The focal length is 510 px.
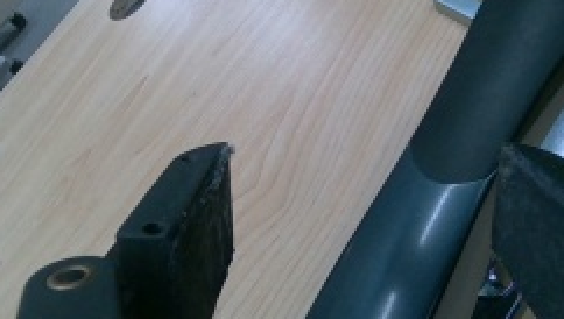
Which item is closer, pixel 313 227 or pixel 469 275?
pixel 469 275

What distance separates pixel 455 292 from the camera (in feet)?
0.450

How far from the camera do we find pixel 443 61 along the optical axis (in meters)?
0.275

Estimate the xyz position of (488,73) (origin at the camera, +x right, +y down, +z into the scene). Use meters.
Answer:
(0.059, -0.025, 0.141)

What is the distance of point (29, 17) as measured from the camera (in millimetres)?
1994

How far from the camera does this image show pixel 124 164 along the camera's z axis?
36.3 cm

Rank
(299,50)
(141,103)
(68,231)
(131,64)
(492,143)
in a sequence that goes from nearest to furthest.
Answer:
(492,143) < (299,50) < (68,231) < (141,103) < (131,64)

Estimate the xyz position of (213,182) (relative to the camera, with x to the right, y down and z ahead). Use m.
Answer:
(-0.012, 0.004, 0.090)

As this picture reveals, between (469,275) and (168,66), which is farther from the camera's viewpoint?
(168,66)

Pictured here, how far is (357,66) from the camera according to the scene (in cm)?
30.3

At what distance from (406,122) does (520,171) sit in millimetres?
181

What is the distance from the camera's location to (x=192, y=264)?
3.12 inches

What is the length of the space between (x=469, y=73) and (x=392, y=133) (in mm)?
125

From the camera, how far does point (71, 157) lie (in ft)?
1.308

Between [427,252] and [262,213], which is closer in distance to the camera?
[427,252]

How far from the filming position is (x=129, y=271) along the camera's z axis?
2.85 inches

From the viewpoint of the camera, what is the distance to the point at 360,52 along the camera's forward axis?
1.011ft

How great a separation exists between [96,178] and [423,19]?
0.815ft

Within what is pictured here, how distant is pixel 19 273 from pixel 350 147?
0.247m

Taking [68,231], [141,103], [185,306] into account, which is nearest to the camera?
[185,306]

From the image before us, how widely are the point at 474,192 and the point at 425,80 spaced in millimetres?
152

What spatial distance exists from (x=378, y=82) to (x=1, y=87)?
1.818m

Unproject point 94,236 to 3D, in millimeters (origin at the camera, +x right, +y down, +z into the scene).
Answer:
(-123, 50, 341)
